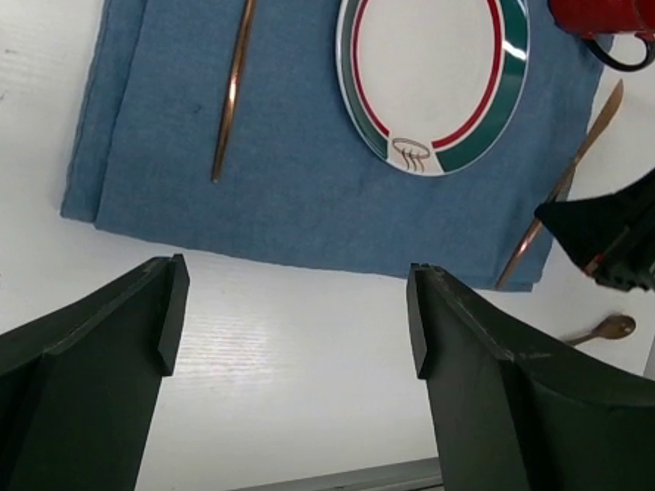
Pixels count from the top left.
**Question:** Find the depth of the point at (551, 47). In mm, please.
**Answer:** 534 mm

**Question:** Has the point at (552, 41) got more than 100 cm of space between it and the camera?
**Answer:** no

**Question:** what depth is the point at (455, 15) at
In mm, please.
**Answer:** 461 mm

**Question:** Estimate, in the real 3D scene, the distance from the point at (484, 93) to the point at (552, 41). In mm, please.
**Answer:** 101 mm

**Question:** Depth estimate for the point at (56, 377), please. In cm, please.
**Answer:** 8.6 cm

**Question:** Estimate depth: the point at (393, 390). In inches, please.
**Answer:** 21.5 in

